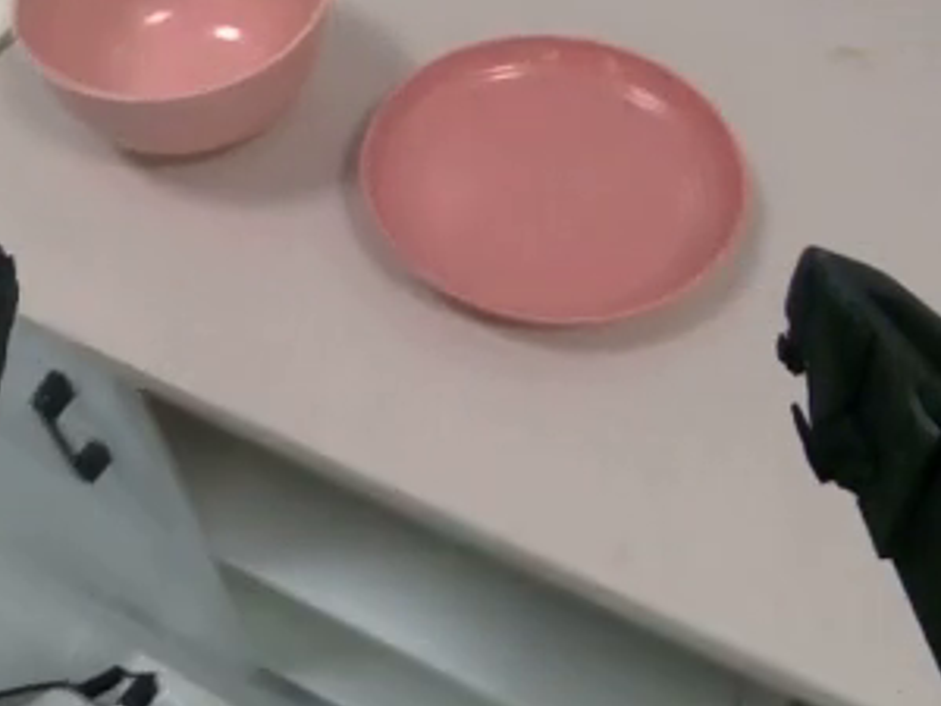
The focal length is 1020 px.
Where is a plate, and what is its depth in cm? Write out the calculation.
Position in the image: (550, 180)
Endpoints: (359, 181), (748, 181)
Size in pixels = 748 - 359 = 389 px
Real size ~ 17.1 cm
Distance = focal length * real size / size in pixels = 1020 * 17.1 / 389 = 44.8 cm
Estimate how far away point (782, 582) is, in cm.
36.8
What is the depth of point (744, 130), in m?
0.494
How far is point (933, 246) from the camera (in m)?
0.449
